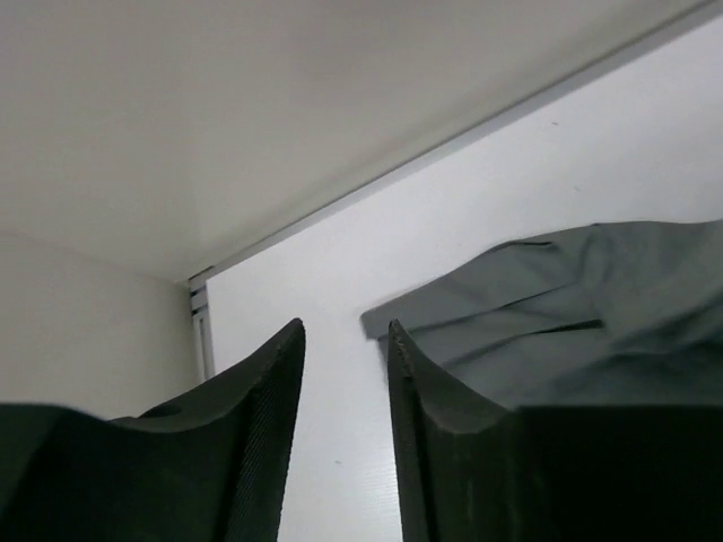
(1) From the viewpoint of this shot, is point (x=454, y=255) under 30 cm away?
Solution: nope
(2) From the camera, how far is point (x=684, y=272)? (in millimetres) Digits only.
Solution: 365
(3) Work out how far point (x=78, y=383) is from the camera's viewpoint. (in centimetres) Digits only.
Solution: 48.5
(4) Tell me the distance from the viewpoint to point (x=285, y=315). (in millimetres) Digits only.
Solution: 547
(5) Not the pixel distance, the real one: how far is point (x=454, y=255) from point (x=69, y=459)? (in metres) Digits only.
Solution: 0.448
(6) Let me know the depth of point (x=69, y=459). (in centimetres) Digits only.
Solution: 3.6
